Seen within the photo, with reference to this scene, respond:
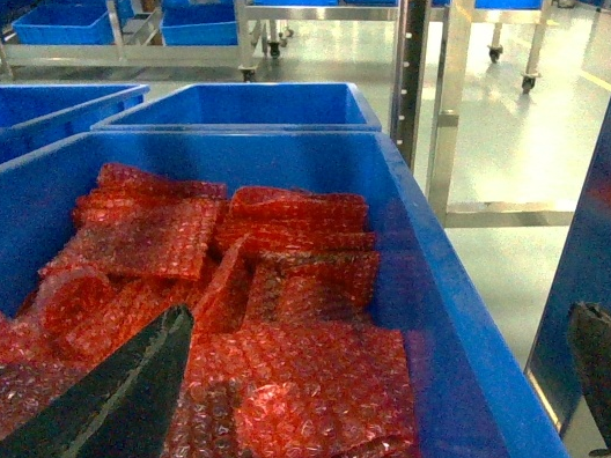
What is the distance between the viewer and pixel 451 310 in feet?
0.642

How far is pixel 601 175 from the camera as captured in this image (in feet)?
0.654

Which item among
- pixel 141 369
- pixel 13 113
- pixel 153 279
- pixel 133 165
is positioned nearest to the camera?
pixel 141 369

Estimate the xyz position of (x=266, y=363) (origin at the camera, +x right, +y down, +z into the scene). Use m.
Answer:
(-0.021, 0.075, 0.262)

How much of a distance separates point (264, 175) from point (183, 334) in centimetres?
45.5

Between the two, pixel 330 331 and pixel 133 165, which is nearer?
pixel 330 331

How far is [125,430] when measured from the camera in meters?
0.076

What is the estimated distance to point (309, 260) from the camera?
1.412ft

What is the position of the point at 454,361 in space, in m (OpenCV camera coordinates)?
(0.060, 0.054, 0.184)

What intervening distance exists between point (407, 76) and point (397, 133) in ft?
0.346

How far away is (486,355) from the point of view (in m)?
0.168

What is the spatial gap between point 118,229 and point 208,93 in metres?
0.603

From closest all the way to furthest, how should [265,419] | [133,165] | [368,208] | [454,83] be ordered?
[265,419] < [368,208] < [133,165] < [454,83]

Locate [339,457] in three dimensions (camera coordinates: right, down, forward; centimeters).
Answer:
(1.6, 10.5, 21.3)

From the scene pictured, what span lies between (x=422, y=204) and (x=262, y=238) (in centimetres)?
16.9

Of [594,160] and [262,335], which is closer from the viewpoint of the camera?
[594,160]

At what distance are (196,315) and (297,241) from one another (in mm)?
142

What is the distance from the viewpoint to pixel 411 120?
0.814 metres

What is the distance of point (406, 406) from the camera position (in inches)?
9.75

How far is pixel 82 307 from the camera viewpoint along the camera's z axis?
34.7 cm

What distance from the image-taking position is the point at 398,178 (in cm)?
36.2

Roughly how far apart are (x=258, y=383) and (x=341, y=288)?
20.0 centimetres
